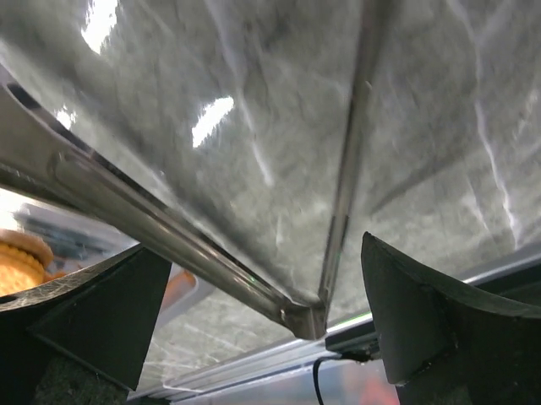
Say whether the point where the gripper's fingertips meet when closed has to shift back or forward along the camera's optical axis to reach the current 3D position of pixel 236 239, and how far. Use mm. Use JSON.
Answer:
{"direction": "forward", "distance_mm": 20}

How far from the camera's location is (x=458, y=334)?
67 mm

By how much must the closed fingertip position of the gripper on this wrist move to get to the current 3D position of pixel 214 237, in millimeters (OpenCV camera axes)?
(-26, 0, 19)

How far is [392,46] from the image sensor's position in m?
0.09

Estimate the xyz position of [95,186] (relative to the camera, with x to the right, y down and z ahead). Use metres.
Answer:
(-0.058, -0.004, 0.106)

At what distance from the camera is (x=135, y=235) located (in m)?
0.12

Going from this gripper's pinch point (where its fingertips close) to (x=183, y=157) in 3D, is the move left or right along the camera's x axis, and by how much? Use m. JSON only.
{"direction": "left", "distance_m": 0.030}

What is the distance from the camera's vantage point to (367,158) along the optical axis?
12.6 cm

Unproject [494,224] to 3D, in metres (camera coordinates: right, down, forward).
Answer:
(0.106, 0.011, 0.161)

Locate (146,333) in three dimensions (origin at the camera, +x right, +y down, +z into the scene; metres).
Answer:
(-0.048, 0.049, 0.121)

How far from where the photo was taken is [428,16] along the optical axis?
86mm

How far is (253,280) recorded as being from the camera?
19.0 cm

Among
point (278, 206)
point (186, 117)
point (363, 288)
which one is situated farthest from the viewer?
point (363, 288)

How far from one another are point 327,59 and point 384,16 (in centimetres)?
1.8

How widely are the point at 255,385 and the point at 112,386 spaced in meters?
0.41

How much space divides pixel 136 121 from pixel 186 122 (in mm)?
17

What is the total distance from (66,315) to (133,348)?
0.135 feet

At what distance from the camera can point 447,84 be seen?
0.335 ft

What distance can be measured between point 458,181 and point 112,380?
0.471ft

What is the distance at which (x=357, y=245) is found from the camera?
0.574 feet

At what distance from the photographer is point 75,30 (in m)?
0.09

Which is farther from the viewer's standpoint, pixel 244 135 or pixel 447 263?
pixel 447 263

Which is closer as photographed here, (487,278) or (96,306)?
(96,306)

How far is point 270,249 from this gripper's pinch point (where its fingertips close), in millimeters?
29

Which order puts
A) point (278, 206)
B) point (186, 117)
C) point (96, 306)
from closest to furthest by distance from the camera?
1. point (96, 306)
2. point (186, 117)
3. point (278, 206)

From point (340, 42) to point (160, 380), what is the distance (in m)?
0.49

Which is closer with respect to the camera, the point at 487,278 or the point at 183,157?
the point at 183,157
